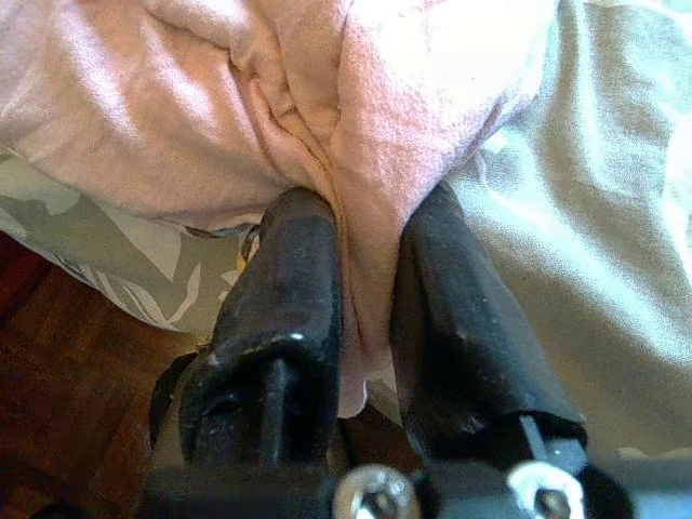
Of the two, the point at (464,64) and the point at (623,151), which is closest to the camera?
The point at (464,64)
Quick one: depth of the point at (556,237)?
9.2cm
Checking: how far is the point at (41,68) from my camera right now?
9.1cm
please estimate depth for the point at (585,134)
9.4cm
